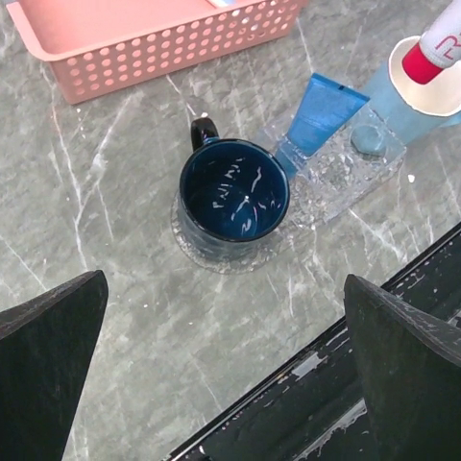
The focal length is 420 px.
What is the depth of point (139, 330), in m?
0.373
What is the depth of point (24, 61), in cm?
42.1
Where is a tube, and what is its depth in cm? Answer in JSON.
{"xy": [333, 101], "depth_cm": 31.1}
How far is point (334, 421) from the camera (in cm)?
38.2
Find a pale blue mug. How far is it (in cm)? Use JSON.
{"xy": [410, 108], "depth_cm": 36.0}
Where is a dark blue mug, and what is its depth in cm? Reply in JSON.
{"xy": [234, 189], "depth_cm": 40.5}
